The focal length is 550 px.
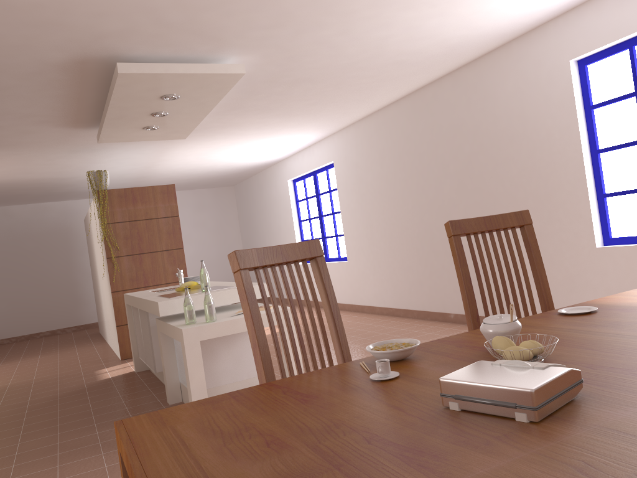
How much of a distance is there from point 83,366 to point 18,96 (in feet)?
10.9

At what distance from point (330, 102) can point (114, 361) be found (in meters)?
3.84

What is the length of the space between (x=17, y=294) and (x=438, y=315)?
26.2 feet

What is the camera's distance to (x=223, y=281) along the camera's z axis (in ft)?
38.7

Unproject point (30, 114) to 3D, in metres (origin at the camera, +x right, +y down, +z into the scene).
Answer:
(-2.50, -1.08, 4.80)

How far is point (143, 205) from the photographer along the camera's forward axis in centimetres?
664

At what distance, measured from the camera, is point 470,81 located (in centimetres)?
516

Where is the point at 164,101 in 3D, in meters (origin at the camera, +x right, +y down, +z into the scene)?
(-1.25, -1.12, 4.50)

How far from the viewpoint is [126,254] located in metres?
6.52

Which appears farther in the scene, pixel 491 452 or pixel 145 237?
pixel 145 237

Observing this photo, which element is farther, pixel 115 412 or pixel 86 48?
pixel 115 412

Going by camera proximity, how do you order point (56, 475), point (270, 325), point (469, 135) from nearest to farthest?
point (270, 325)
point (56, 475)
point (469, 135)

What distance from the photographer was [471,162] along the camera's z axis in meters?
5.28

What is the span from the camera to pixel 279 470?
79 centimetres

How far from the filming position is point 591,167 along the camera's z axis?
13.8 feet

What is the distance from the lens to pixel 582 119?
13.8 ft

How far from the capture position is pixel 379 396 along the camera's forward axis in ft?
3.53

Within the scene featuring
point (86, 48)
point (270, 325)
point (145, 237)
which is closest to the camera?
point (270, 325)

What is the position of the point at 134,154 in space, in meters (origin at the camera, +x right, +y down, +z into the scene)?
(-2.39, -1.09, 7.15)

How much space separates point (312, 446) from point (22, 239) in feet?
35.7

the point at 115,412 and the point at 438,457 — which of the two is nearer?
the point at 438,457

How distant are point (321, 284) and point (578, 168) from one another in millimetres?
3291

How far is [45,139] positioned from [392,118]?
12.4ft
